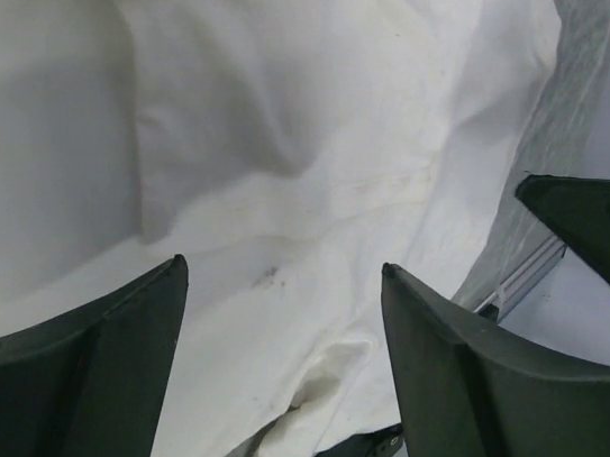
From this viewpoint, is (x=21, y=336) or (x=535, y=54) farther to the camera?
(x=535, y=54)

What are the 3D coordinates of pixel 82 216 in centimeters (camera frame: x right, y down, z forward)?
(-7.5, -0.4, 14.7)

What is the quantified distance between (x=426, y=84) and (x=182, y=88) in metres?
0.145

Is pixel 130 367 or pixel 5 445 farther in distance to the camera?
pixel 130 367

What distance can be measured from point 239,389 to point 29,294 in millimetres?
135

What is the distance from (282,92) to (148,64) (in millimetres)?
58

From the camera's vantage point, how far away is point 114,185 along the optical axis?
149 millimetres

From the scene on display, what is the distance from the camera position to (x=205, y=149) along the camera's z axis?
0.167 metres

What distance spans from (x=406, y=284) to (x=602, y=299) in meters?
0.607

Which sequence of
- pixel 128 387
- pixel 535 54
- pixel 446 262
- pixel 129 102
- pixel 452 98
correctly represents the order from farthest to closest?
pixel 446 262 > pixel 535 54 > pixel 452 98 > pixel 129 102 > pixel 128 387

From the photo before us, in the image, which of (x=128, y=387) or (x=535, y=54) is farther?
(x=535, y=54)

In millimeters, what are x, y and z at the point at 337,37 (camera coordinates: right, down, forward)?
(14, -82, 186)

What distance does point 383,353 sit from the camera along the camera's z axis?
1.134ft

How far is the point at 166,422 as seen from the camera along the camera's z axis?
220 millimetres

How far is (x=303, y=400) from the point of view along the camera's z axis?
288 mm

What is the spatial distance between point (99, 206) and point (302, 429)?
211 millimetres

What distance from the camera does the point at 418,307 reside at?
0.341 ft

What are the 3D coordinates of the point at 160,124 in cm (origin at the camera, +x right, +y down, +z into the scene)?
(-5.0, -3.6, 15.1)

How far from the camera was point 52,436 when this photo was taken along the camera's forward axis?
2.83 inches

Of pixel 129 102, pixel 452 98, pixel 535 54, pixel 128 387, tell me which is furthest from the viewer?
pixel 535 54

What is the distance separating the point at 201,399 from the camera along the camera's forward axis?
230 millimetres

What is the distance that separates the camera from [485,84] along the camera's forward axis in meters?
0.282

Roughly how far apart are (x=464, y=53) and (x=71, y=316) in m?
0.244
